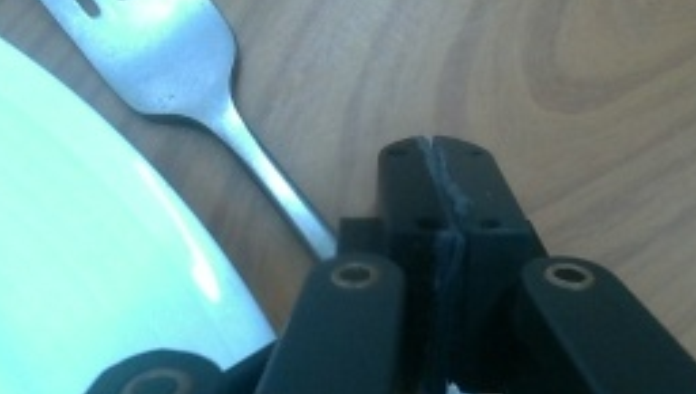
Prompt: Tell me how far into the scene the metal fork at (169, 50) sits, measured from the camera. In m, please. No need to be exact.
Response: Its depth is about 0.11 m.

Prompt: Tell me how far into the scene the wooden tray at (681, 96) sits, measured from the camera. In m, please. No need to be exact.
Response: Its depth is about 0.12 m.

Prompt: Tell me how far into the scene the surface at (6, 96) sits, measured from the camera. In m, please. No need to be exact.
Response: Its depth is about 0.08 m.

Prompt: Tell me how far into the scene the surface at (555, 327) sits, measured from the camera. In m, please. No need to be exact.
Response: Its depth is about 0.07 m.

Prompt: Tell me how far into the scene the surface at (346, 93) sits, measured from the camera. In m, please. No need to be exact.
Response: Its depth is about 0.11 m.

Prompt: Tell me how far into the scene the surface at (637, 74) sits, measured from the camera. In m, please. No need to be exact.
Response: Its depth is about 0.12 m.

